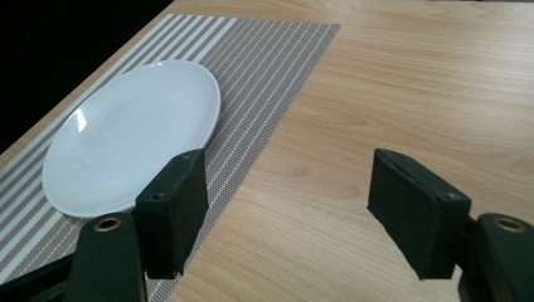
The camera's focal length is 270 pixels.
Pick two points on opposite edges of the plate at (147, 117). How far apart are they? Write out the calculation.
Actual size ≈ 19.9 cm
Opposite edges: (50, 202), (207, 70)
Size in pixels = √((207 - 50)² + (202 - 70)²) = 205 px
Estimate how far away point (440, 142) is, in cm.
20.4
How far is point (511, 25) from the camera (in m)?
0.25
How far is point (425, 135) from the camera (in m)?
0.21
